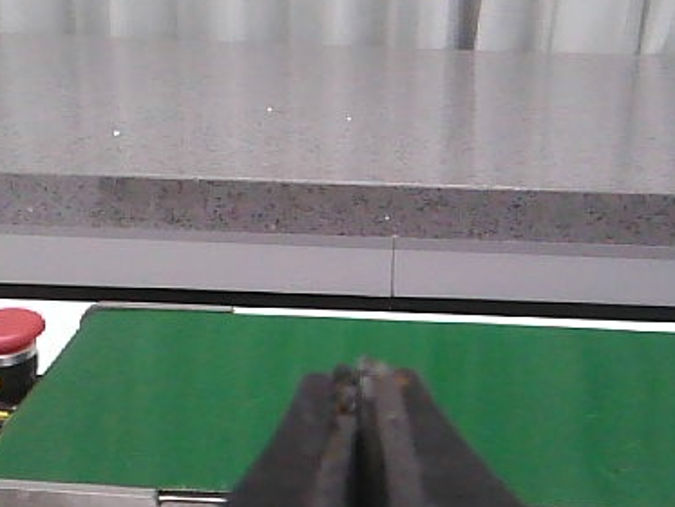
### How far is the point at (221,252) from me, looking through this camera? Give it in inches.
Approximately 24.9 inches.

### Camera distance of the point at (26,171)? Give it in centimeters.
Looks like 60.9 centimeters.

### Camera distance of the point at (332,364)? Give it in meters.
About 0.422 meters.

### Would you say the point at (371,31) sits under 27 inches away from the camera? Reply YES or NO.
NO

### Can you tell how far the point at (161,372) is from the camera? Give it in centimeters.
Estimated at 41.3 centimeters.

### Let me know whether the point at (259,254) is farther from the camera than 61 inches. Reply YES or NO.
NO

